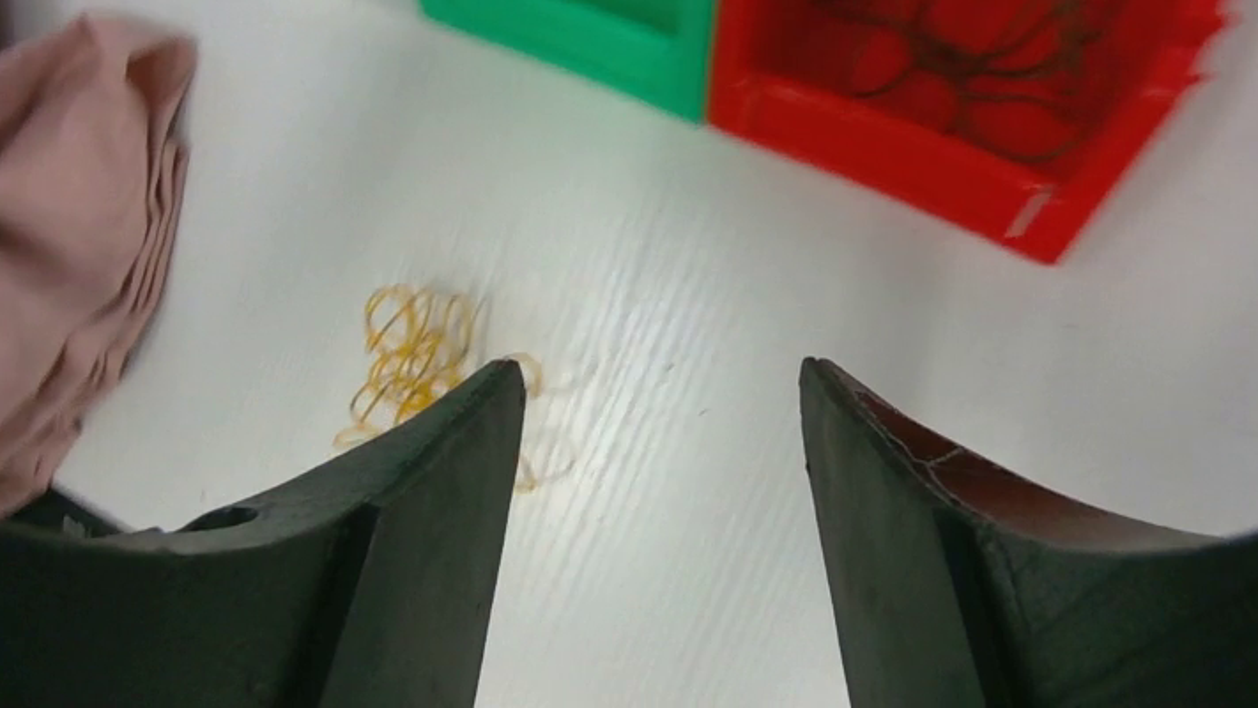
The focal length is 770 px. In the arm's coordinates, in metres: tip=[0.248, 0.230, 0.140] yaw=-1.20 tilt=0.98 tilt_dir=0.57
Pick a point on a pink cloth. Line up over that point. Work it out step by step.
Pink cloth: at (52, 158)
Spot straight below the gripper: (765, 353)
Offset right in the image ≈ -0.339 m
Offset up in the image ≈ 0.092 m
Image right, in the arm's axes = (cos(yaw), sin(yaw)) = (cos(-1.20), sin(-1.20)) = (0.362, -0.932)
Image up, in the arm's axes = (-sin(yaw), cos(yaw)) = (0.932, 0.362)
Move = offset right × image right + offset up × image up = -0.339 × (0.362, -0.932) + 0.092 × (0.932, 0.362) = (-0.037, 0.349) m
Target = tip + move = (0.248, 0.230) + (-0.037, 0.349) = (0.211, 0.579) m
Length of the move = √((-0.037)² + 0.349²) = 0.351 m
Lined up to begin with (within 0.02 m)? 0.351 ≥ 0.02, so no
